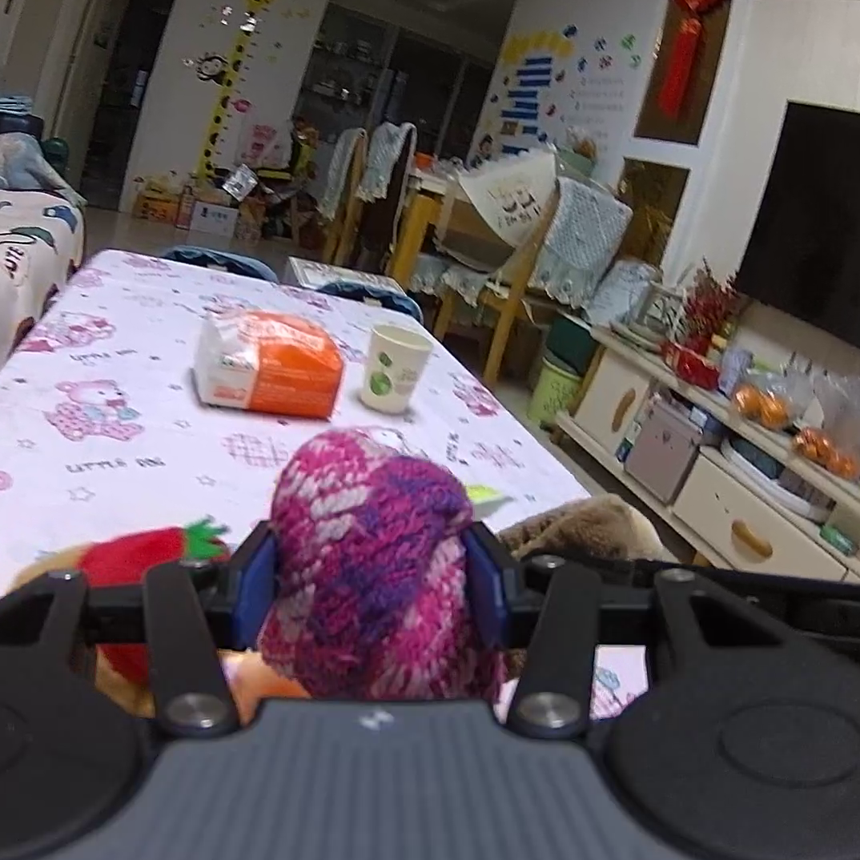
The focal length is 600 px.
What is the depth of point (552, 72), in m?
2.613
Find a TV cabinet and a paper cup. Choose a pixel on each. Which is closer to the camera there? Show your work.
TV cabinet: pixel (722, 501), depth ≈ 127.4 cm
Paper cup: pixel (391, 367), depth ≈ 57.0 cm
Depths: 57.0 < 127.4
Closer to the camera: paper cup
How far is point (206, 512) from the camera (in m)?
0.355
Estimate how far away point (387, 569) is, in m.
0.115
